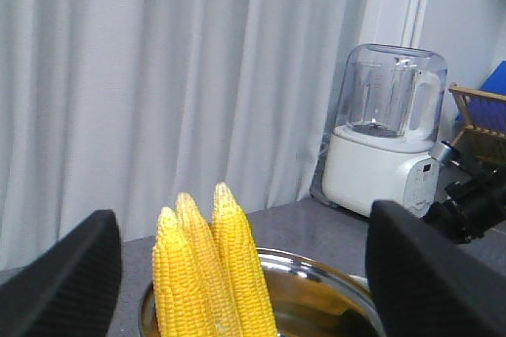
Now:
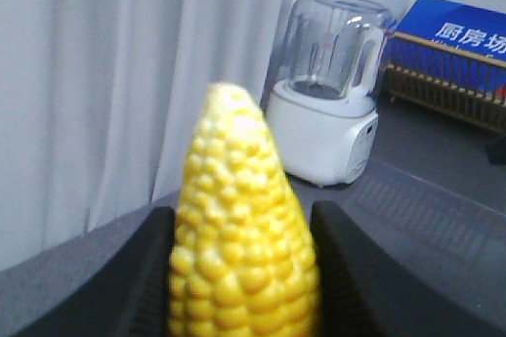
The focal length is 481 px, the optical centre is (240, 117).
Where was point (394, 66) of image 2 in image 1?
[473, 127]
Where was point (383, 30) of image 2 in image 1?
[440, 77]
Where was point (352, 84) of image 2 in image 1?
[409, 125]
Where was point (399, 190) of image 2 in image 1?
hidden
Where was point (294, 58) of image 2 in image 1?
[352, 104]
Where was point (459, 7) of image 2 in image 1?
out of view
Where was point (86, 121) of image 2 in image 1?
[164, 133]
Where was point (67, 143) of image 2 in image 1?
[149, 149]
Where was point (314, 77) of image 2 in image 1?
[373, 121]
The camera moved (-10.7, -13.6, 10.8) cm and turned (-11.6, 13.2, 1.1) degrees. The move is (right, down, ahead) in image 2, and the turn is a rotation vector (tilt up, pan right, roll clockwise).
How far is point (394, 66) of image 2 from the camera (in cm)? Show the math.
Same point in image 1: (473, 127)
Lens distortion: small
Corrected for the turn = (473, 127) rotated by (11.6, -13.2, -1.1) degrees = (349, 28)
Parallax in x = 349 − 394 = -45 px
Pixels from centre = 349 − 240 = 109 px
Depth = (focal length × move right − pixels from centre × move ahead) / parallax = (481 × (-10.7) − 109 × 10.8) / (-45) = (-5146.7 − 1177.2) / (-45) = -6323.9 / (-45) = 140.5 cm
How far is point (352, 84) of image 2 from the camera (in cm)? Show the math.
Same point in image 1: (409, 125)
Lens distortion: small
Corrected for the turn = (409, 125) rotated by (11.6, -13.2, -1.1) degrees = (293, 26)
Parallax in x = 293 − 352 = -59 px
Pixels from centre = 293 − 240 = 53 px
Depth = (focal length × move right − pixels from centre × move ahead) / parallax = (481 × (-10.7) − 53 × 10.8) / (-59) = (-5146.7 − 572.4) / (-59) = -5719.1 / (-59) = 96.9 cm
